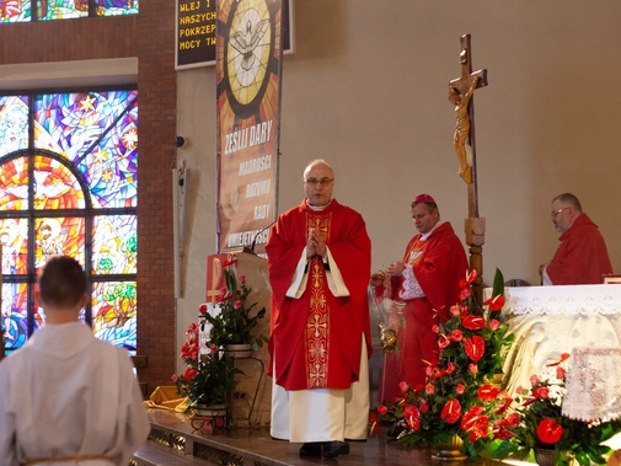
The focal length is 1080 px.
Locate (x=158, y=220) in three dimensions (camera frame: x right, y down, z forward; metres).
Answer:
(-1.78, -0.14, 12.60)

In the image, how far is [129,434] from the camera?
3.49 meters

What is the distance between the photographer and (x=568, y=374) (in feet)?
15.8

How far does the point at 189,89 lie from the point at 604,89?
481cm

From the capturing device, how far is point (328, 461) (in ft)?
20.6

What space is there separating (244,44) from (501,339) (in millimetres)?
4301

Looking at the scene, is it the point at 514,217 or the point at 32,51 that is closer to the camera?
the point at 514,217

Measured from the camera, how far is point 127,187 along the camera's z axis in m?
13.3

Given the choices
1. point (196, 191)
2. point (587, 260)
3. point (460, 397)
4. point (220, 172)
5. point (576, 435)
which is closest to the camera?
point (576, 435)

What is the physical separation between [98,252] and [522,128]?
564cm

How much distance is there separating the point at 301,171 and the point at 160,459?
15.5 feet

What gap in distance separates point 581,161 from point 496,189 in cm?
87

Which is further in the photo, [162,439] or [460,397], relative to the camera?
[162,439]

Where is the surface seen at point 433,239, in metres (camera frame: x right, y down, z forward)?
(0.86, 0.04, 7.51)

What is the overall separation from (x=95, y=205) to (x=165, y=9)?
2.58 m

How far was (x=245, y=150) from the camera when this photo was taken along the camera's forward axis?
30.8ft

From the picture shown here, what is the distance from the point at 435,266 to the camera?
7.33 metres

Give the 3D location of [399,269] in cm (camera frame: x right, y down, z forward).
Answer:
(61, 25, 734)

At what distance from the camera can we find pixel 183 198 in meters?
12.3

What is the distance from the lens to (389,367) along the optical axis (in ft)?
25.4

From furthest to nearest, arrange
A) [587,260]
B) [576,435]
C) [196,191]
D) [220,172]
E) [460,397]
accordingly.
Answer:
[196,191] → [220,172] → [587,260] → [460,397] → [576,435]

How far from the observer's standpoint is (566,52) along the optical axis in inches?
408

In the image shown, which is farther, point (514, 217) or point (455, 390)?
point (514, 217)
